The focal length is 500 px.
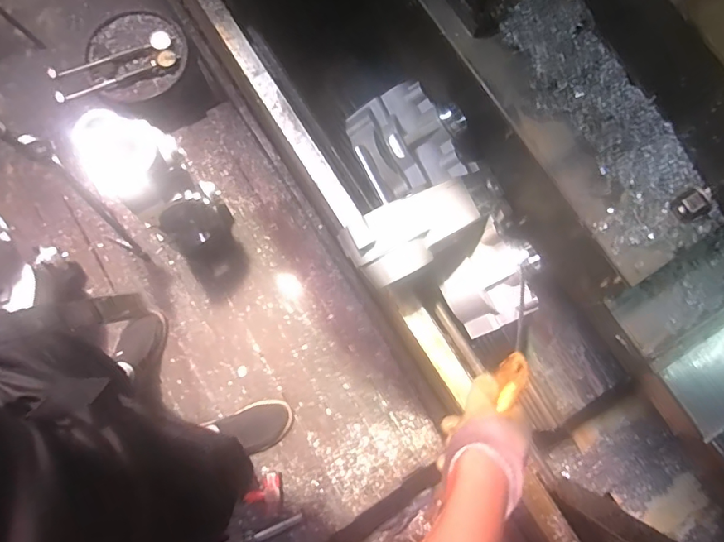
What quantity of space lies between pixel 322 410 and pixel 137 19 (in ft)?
3.937

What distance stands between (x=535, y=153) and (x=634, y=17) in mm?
246

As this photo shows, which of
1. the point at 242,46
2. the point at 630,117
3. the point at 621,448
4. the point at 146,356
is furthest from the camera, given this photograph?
the point at 146,356

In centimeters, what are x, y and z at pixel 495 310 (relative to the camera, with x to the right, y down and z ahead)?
(23.3, 6.9, 86.4)

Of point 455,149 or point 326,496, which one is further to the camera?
point 326,496

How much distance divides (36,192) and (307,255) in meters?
0.919

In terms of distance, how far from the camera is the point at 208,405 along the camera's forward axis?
1.328 m

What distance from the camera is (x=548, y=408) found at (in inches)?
40.57

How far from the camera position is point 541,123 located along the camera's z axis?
80.2cm

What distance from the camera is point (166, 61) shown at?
1.413 m

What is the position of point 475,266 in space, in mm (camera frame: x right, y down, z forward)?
(196, -9, 860)

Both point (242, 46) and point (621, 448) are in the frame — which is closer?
point (242, 46)

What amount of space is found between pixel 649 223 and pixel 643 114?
170 mm

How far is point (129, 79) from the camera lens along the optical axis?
4.608ft

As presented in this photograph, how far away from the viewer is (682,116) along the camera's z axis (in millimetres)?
744

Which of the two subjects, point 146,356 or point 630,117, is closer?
point 630,117

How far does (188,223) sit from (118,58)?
1.809 ft

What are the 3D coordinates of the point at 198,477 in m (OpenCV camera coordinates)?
(-0.191, 0.242, 0.605)

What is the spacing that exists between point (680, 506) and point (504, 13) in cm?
122.3

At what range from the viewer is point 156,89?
141.2 cm

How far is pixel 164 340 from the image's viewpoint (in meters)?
1.367

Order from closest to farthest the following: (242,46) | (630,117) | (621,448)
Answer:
(630,117) < (242,46) < (621,448)

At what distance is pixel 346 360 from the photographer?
4.468ft
